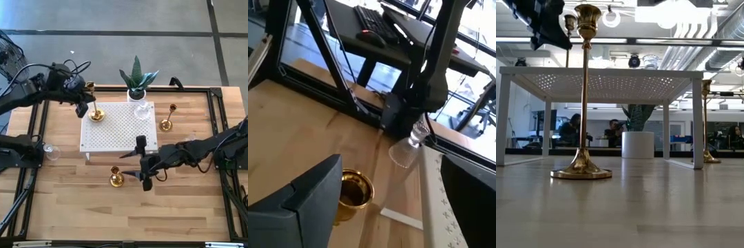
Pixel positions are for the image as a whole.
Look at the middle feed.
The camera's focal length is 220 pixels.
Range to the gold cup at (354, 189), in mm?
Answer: 159 mm
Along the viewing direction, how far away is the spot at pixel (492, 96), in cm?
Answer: 270.3 cm
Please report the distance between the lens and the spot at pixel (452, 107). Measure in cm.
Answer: 325.7 cm
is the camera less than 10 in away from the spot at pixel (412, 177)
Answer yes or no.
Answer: no
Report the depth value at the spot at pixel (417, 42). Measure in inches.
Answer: 36.7 in
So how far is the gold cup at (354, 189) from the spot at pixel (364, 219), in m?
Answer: 0.225 m
